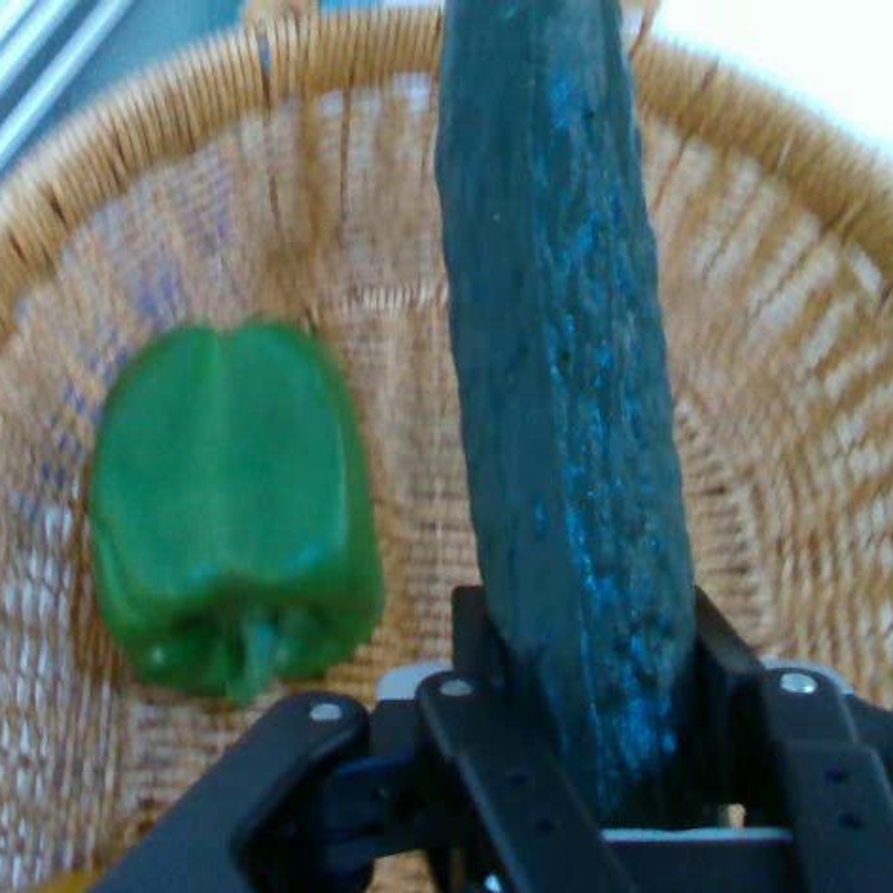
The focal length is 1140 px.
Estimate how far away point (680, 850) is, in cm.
10.8
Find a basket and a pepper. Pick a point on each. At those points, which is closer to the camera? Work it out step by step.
Basket: at (825, 286), depth ≈ 30.8 cm
Pepper: at (233, 507), depth ≈ 25.4 cm
Depths: 25.4 < 30.8
Closer: pepper
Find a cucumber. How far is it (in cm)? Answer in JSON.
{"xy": [570, 379], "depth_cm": 14.5}
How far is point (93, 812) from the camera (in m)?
0.28
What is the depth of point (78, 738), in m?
0.29
